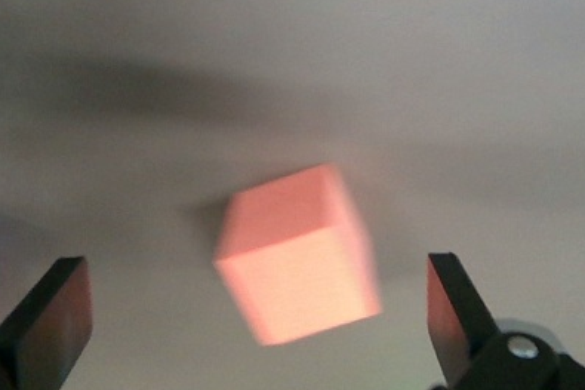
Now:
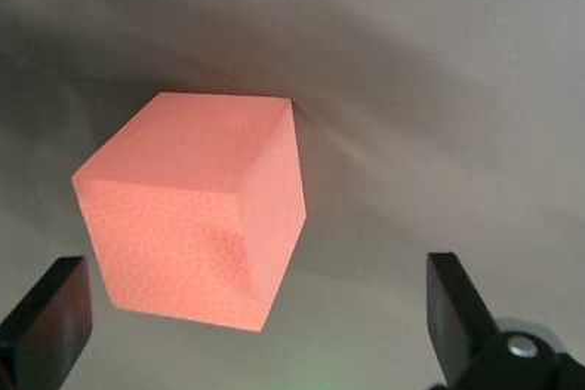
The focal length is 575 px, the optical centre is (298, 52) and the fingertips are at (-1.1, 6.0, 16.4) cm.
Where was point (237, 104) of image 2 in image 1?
[297, 178]
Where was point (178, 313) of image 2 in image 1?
[322, 326]
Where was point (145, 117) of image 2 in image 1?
[238, 210]
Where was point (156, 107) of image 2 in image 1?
[240, 201]
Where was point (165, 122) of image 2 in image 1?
[254, 206]
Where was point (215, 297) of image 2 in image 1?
[343, 302]
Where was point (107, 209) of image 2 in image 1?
[247, 274]
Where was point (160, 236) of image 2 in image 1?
[291, 277]
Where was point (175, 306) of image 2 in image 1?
[318, 322]
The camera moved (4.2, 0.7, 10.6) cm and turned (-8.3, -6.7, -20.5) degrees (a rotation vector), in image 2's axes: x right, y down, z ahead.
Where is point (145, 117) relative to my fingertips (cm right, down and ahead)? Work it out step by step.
Same point in image 1: (238, 210)
Lens distortion: small
With the camera's turn undone = (238, 210) rotated by (8.3, 6.7, 20.5) degrees = (270, 106)
Disparity in x = 270 - 145 = 125 px
Pixels from centre = 270 - 298 = -28 px
Depth = (focal length * move right - pixels from centre * move ahead) / disparity = (575 * 4.2 - (-28) * 10.6) / 125 = (2415 - (-296.8)) / 125 = 2711.8 / 125 = 21.7 cm
Right of the camera = (x - centre x) * depth / focal length = (145 - 298) * 21.7 / 575 = -5.8 cm
Down from the camera = (y - centre y) * depth / focal length = (117 - 52) * 21.7 / 575 = 2.5 cm
Offset = (right, down, depth) - fingertips = (-5.8, 2.5, 21.7) - (-1.1, 6.0, 16.4) = (-4.7, -3.5, 5.3) cm
If I closed now, would that point be between the fingertips? no
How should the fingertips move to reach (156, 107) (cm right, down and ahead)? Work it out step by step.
Same point in image 1: (240, 201)
Lens distortion: small
With the camera's turn undone = (240, 201) rotated by (8.3, 6.7, 20.5) degrees = (274, 99)
Disparity in x = 274 - 156 = 118 px
Pixels from centre = 274 - 298 = -24 px
Depth = (focal length * move right - pixels from centre * move ahead) / disparity = (575 * 4.2 - (-24) * 10.6) / 118 = (2415 - (-254.4)) / 118 = 2669.4 / 118 = 22.6 cm
Right of the camera = (x - centre x) * depth / focal length = (156 - 298) * 22.6 / 575 = -5.6 cm
Down from the camera = (y - centre y) * depth / focal length = (107 - 52) * 22.6 / 575 = 2.2 cm
Offset = (right, down, depth) - fingertips = (-5.6, 2.2, 22.6) - (-1.1, 6.0, 16.4) = (-4.5, -3.8, 6.2) cm
If I closed now, would that point be between the fingertips? no
